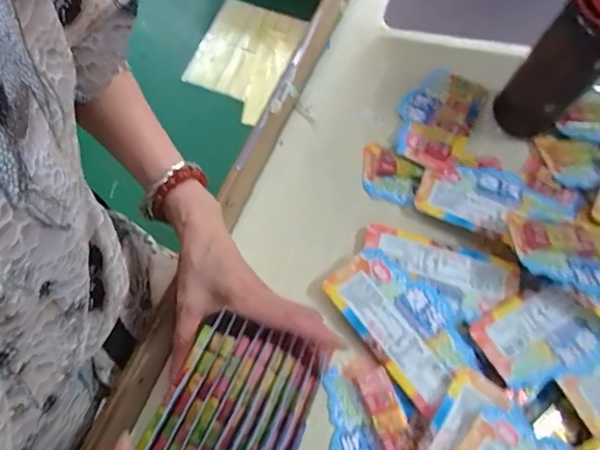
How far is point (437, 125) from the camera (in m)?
0.490
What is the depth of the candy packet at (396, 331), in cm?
40.4
